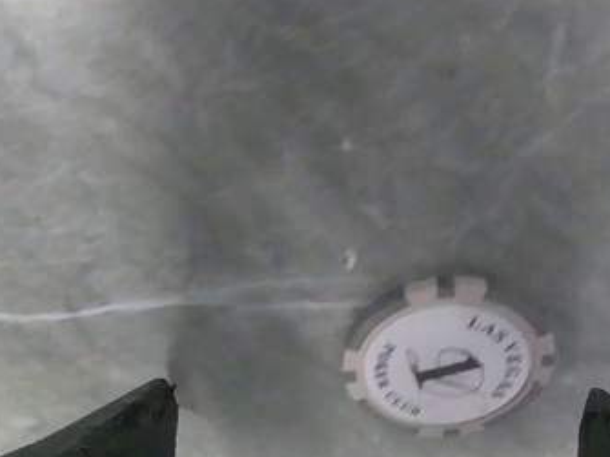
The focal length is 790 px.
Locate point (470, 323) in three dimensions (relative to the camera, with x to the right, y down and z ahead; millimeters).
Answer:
(30, 17, 141)

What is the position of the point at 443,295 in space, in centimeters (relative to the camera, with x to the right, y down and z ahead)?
(2.5, 1.2, 13.7)

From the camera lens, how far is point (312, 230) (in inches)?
5.17

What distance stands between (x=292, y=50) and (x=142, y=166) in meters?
0.030

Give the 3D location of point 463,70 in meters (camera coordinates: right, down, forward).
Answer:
(0.023, -0.023, 0.114)

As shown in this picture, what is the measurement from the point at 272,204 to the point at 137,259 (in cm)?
2.6

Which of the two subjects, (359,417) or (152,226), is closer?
(152,226)

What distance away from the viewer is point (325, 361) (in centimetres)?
14.9

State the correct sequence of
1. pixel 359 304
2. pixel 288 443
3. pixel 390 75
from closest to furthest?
pixel 390 75
pixel 359 304
pixel 288 443

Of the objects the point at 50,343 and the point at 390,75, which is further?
the point at 50,343

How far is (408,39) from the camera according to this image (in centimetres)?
11.1

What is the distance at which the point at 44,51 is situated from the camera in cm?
11.6

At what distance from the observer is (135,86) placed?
0.388ft

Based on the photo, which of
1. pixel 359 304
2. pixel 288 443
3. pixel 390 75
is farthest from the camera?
pixel 288 443

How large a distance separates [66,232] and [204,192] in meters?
0.024

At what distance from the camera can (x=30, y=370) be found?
15.3 centimetres

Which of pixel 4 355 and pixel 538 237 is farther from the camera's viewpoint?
pixel 4 355

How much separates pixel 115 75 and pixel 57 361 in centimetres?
6.1

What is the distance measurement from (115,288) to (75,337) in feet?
0.049

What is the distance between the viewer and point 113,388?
0.511 ft

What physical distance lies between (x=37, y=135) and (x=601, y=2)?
0.274ft

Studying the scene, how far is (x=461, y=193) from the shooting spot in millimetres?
126

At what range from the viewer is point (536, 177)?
0.403ft
